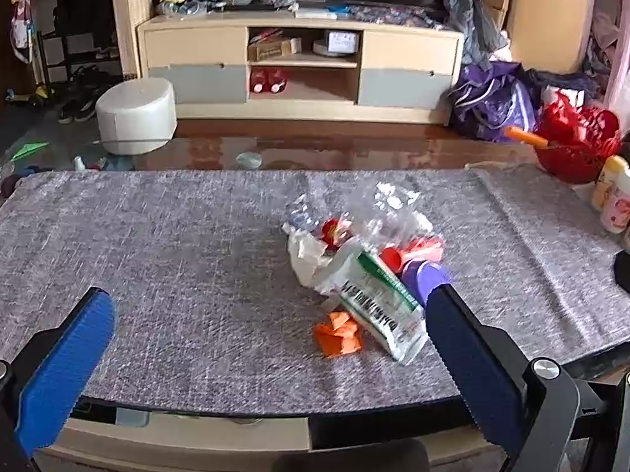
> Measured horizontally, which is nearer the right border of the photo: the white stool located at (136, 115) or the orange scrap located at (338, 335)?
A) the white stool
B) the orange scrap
B) the orange scrap
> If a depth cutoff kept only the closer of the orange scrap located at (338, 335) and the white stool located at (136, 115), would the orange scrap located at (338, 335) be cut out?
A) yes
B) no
B) no
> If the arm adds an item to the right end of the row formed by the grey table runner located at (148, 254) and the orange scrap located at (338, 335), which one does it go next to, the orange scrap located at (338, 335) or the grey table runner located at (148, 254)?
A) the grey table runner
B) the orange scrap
B) the orange scrap
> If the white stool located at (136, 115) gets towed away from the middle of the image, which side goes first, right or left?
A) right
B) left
B) left
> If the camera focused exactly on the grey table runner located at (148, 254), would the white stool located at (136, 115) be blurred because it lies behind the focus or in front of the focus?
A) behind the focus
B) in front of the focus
A) behind the focus
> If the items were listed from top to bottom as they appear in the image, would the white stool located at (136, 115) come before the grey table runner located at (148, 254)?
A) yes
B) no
A) yes
